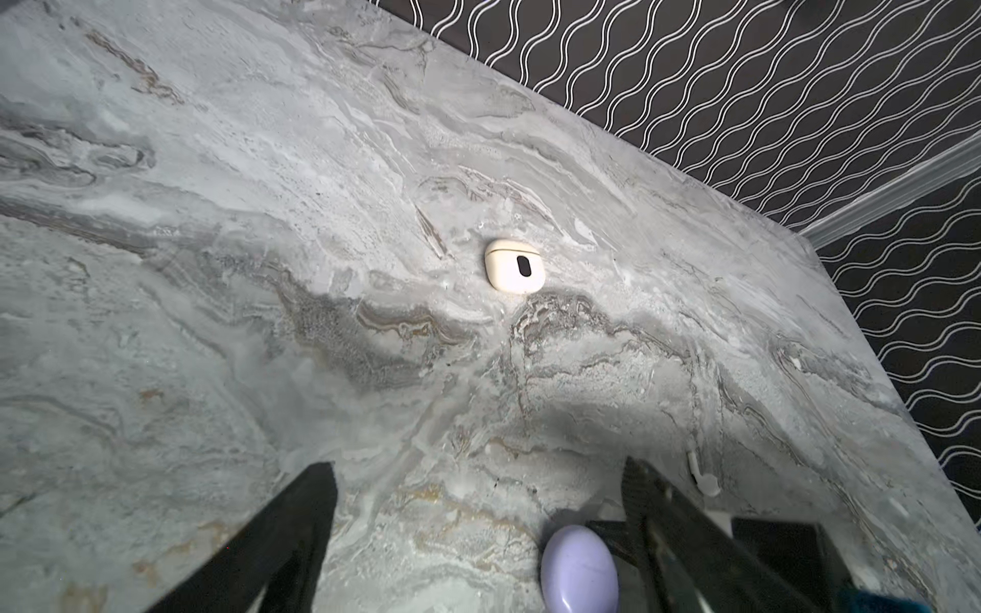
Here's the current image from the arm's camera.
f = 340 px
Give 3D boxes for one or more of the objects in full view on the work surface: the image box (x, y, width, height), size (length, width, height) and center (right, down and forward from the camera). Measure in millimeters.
white earbud case: [485, 240, 60, 54]; [46, 40, 24]; [19, -29, 293] mm

